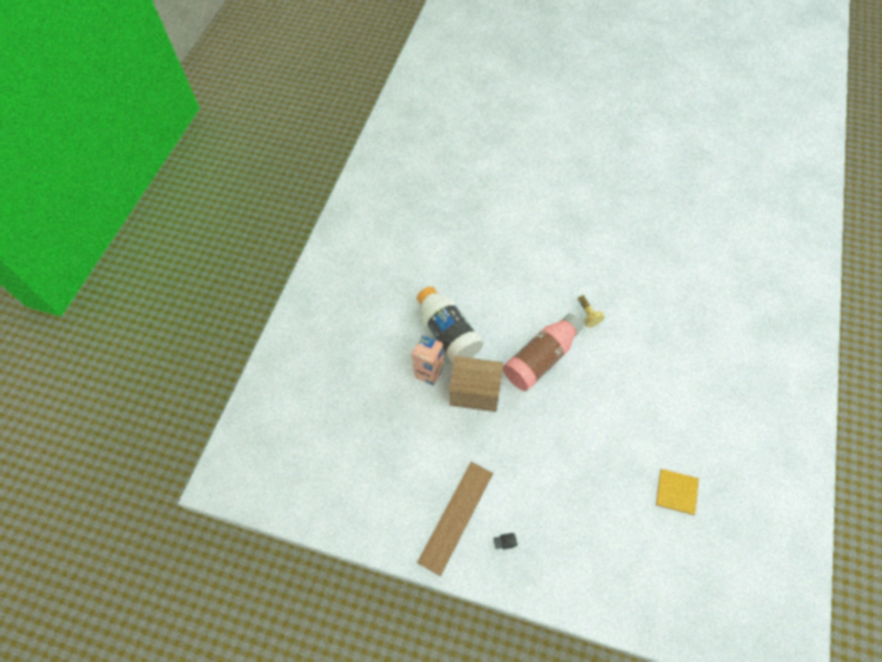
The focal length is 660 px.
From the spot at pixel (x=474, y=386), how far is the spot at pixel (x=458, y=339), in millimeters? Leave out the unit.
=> 71
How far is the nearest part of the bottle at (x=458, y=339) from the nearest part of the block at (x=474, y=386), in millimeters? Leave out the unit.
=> 6
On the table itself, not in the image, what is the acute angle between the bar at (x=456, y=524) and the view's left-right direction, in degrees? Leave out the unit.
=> 61
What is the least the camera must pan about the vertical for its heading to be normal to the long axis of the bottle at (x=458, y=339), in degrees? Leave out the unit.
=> 58
